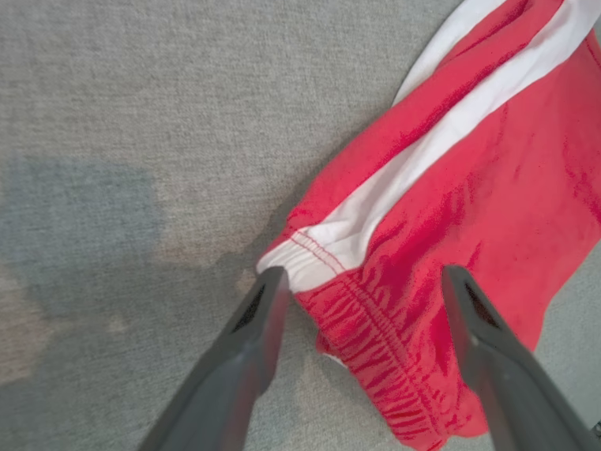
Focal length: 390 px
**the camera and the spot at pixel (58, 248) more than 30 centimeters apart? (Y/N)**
N.

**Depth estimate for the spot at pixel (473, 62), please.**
18.6 centimeters.

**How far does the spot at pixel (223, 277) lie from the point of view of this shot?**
16.7 centimeters.

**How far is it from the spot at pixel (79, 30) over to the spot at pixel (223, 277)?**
10.2 centimeters.

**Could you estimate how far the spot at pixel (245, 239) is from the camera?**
17.2 centimeters.

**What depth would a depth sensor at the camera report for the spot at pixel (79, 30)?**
15.2 centimeters.

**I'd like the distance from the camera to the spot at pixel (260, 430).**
17.2 centimeters.

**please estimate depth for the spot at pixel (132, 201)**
15.4 centimeters.

